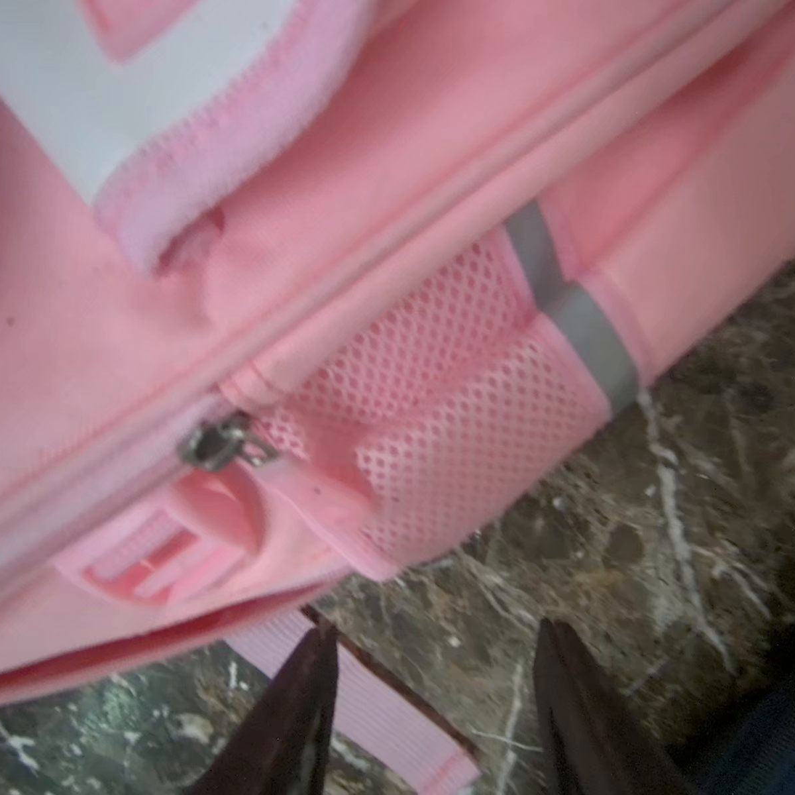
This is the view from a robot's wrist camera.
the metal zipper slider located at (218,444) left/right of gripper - Left
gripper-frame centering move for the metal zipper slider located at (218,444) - Left 4.4 cm, then up 4.1 cm
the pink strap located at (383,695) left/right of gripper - Left
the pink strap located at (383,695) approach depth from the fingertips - 4.3 cm
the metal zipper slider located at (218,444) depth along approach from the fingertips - 1.1 cm
